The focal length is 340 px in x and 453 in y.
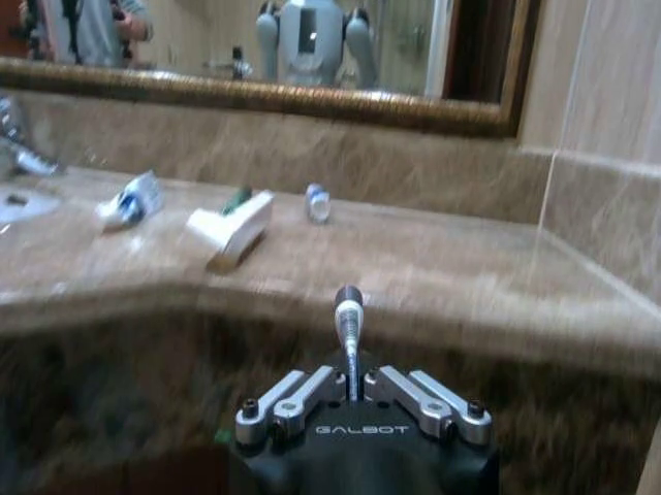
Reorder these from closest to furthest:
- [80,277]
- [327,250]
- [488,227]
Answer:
1. [80,277]
2. [327,250]
3. [488,227]

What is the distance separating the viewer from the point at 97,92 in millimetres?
747

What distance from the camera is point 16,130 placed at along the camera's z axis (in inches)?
27.22

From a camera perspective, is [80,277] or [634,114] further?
[634,114]

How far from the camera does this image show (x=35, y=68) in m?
0.743

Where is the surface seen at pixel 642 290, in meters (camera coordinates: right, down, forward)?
(0.415, 0.035, 0.446)

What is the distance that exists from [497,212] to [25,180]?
99.7 cm

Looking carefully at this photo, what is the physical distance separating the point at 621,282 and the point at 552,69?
35.5 cm

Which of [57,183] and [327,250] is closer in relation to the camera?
[327,250]

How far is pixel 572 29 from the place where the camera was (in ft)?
2.099

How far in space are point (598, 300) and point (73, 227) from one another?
73.5 centimetres

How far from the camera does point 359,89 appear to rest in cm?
68.0

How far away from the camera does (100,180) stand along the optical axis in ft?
2.350

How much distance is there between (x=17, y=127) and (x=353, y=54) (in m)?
0.705

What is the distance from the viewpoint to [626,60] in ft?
1.722

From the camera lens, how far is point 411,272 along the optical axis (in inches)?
17.50

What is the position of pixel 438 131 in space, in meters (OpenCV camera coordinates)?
(0.218, -0.193, 0.693)

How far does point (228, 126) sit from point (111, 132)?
284 millimetres

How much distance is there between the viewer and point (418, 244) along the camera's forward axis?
0.540 meters

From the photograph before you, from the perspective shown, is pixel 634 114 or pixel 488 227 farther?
pixel 488 227

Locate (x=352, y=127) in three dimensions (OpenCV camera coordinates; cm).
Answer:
(4.1, -20.4, 70.8)

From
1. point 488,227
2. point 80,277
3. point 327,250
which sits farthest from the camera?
point 488,227

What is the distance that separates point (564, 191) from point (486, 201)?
0.138 m
